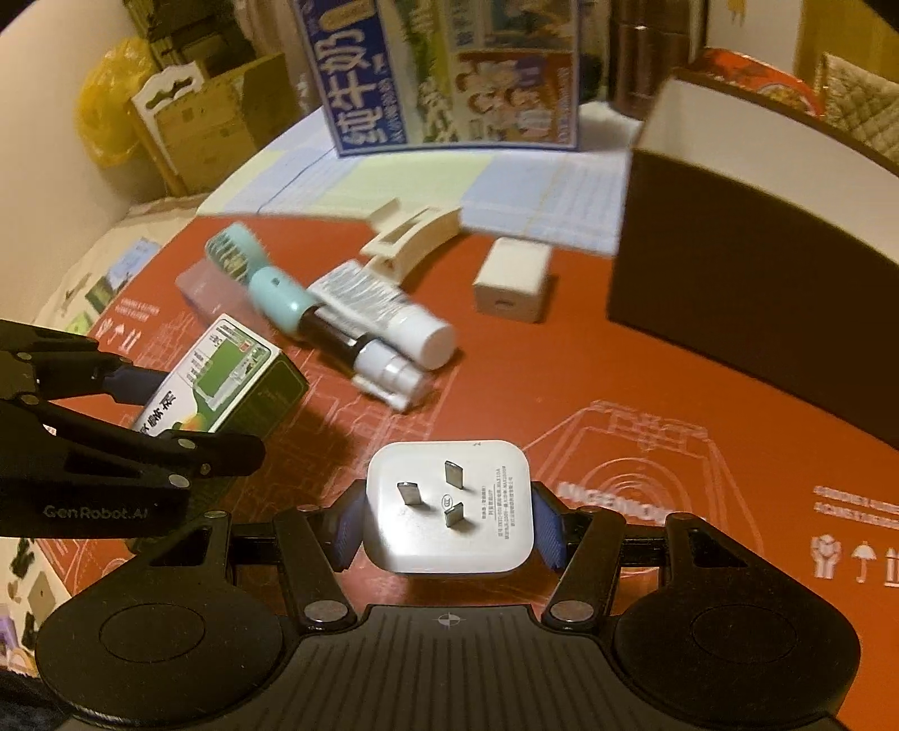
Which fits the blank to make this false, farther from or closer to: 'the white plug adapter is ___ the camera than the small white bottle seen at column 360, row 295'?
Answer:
farther from
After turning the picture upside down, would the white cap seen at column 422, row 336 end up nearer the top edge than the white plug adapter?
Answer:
no
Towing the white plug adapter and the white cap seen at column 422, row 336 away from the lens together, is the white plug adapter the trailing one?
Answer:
yes
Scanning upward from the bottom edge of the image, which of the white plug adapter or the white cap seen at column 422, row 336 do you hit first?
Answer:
the white plug adapter
